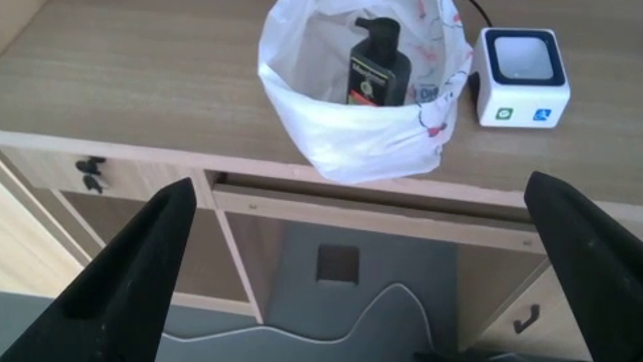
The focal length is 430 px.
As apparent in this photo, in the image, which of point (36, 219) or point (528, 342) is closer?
point (36, 219)

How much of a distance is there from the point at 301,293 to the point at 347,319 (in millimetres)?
137

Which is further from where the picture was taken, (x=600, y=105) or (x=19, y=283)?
(x=19, y=283)

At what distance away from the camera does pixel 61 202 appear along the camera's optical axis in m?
0.714

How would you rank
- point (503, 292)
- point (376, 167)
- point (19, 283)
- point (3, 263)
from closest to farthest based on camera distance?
point (376, 167) < point (503, 292) < point (3, 263) < point (19, 283)

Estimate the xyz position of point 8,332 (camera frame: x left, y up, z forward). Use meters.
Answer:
(0.803, -0.388, 1.088)

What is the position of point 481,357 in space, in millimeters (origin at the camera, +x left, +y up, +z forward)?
(-386, -429, 1042)

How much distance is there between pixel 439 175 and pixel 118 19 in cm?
52.5

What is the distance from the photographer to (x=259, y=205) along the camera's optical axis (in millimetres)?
611

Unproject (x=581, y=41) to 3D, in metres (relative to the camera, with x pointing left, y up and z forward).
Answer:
(-0.377, 0.202, 0.655)

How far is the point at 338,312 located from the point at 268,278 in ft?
0.668

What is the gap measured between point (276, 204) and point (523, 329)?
0.532 m

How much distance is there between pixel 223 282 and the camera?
3.363 ft

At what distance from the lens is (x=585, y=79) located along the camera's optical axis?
0.604 metres

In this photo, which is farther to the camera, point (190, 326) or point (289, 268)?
point (289, 268)

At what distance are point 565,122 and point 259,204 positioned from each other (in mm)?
409

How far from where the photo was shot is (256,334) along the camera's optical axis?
3.535 feet

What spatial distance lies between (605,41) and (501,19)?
150 mm

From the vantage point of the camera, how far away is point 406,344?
106.1 centimetres

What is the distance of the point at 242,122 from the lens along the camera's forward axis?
54.1 cm

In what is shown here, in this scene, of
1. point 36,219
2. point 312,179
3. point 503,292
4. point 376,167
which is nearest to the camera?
point 376,167

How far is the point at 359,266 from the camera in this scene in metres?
1.194

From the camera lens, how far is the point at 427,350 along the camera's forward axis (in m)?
1.051
